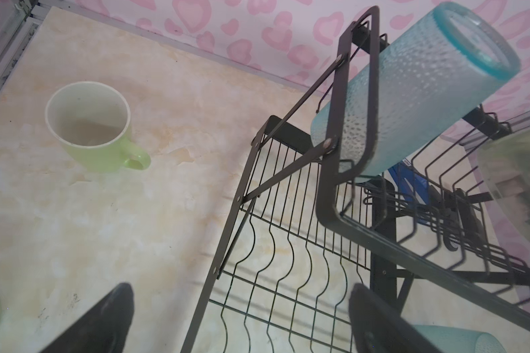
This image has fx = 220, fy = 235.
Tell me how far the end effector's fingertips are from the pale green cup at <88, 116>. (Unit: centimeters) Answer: 31.6 cm
